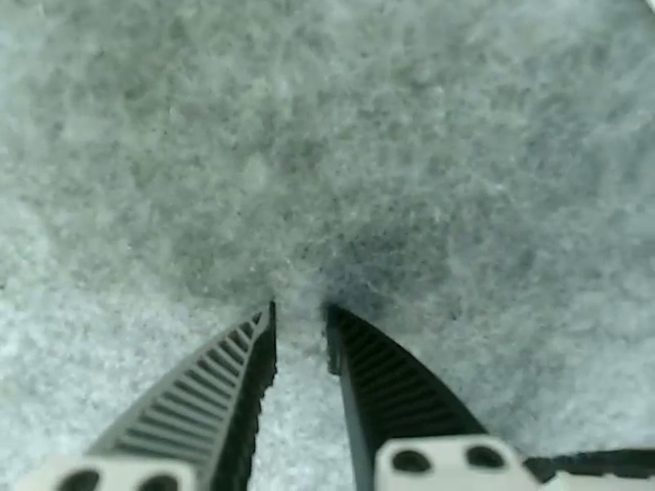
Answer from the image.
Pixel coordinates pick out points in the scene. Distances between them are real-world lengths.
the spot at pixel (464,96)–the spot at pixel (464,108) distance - 0.2 cm.
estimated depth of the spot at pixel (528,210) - 9.5 cm.
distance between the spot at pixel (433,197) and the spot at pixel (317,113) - 2.9 cm.
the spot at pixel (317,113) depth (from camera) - 8.6 cm.
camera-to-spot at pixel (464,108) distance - 8.6 cm.
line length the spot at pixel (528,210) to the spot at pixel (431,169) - 2.3 cm.
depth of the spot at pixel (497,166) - 9.1 cm.
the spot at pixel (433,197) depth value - 9.4 cm.
